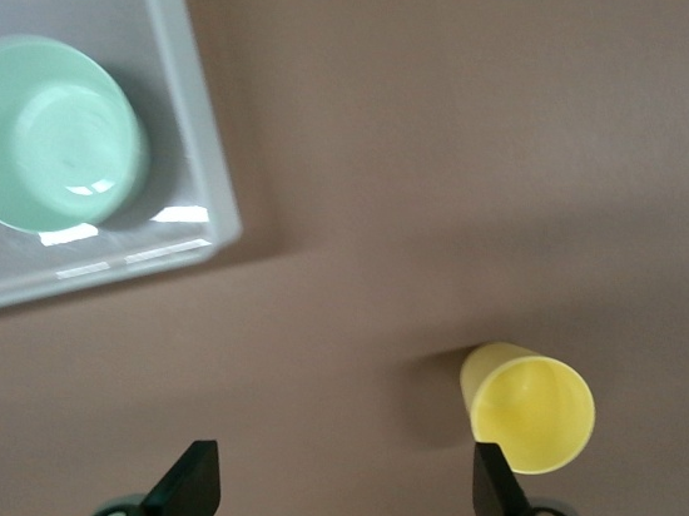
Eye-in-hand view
Turned upside down by a half turn, would the image show the yellow cup in its left half? yes
To centre the yellow cup in a zoomed-in view, which direction should the image itself be dragged, right or left? left
